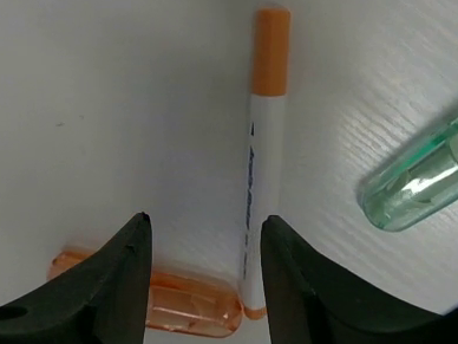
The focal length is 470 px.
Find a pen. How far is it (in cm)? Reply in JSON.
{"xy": [273, 20], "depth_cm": 16.6}
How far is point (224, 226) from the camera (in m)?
0.192
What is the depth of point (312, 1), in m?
0.166
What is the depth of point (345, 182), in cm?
17.9
